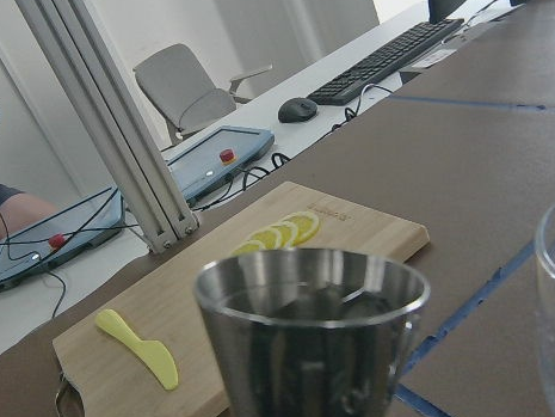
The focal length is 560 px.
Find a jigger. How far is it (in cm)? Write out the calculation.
Pixel: (310, 327)
Opposite edges: (215, 354), (405, 354)
Apparent size = 405 − 215 = 190 px
Real size ≈ 5.7 cm
Depth = focal length × real size / apparent size = 560 × 5.7 / 190 = 16.8 cm
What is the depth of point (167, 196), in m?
0.686
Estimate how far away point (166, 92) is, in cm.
214.0
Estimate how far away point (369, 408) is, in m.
0.163
